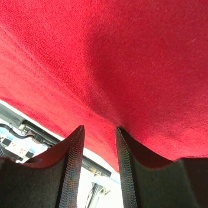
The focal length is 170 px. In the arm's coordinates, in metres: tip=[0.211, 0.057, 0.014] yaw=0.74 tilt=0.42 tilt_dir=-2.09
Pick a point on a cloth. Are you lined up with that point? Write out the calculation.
Cloth: pixel (136, 56)
Where the gripper would land: (104, 118)
Error right in the picture ≈ 0.016 m
Error up in the picture ≈ 0.076 m
Picture right, in the arm's axes = (cos(yaw), sin(yaw)) = (cos(0.74), sin(0.74)) = (0.738, 0.674)
Picture up, in the arm's axes = (-sin(yaw), cos(yaw)) = (-0.674, 0.738)
Move = error right · picture right + error up · picture up = 0.016 · (0.738, 0.674) + 0.076 · (-0.674, 0.738) = (-0.039, 0.067) m
Goal = tip + move = (0.211, 0.057) + (-0.039, 0.067) = (0.172, 0.124) m
Length of the move = √((-0.039)² + 0.067²) = 0.078 m
Lined up (within 0.02 m)? 0.078 ≥ 0.02, so no
